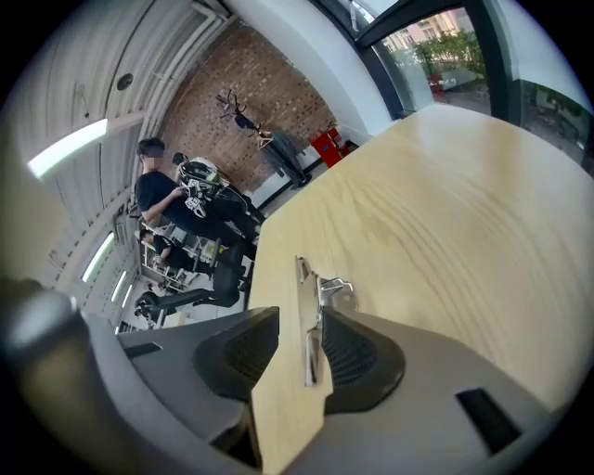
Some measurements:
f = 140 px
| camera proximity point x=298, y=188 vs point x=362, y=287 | Point x=362, y=287. |
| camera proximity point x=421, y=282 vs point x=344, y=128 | Point x=421, y=282. |
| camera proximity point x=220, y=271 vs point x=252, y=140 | Point x=220, y=271. |
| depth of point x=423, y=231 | 0.13 m. |
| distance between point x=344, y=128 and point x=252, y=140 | 1.42 m. |
